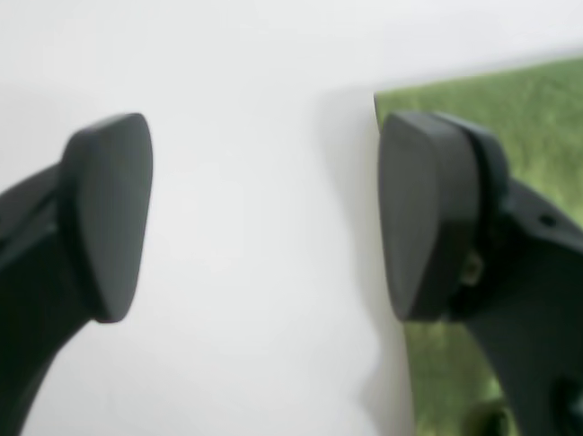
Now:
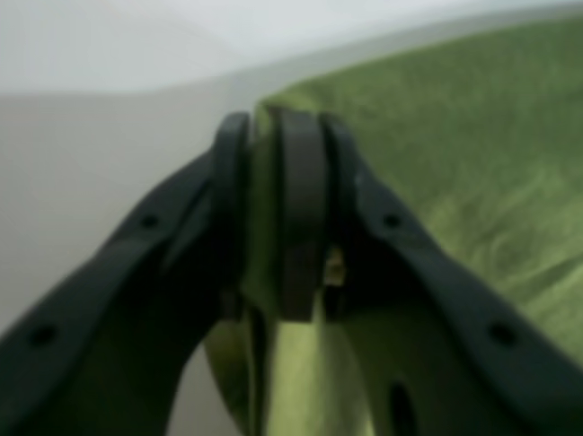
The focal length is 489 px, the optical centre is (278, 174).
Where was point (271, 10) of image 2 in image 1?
[490, 30]
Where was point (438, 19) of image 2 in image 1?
out of view
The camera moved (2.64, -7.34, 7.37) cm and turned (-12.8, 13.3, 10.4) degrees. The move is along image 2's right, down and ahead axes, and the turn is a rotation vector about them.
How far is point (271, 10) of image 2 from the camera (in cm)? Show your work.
Match in image 1: (490, 30)
Lens distortion: small
Corrected for the turn = (490, 30) rotated by (12.8, -13.3, -10.4) degrees = (340, -113)
Shift in y = -113 - 10 = -123 px
Pixels from centre = -113 - 174 = -287 px
Depth = (focal length * move down - pixels from centre * move ahead) / shift = (489 * (-7.34) - (-287) * 7.37) / (-123) = (-3589.26 - (-2115.19)) / (-123) = -1474.07 / (-123) = 12.0 cm
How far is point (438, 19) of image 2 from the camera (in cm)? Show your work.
Match in image 1: out of view, so can't triangulate
Estimated depth ~ 12.3 cm
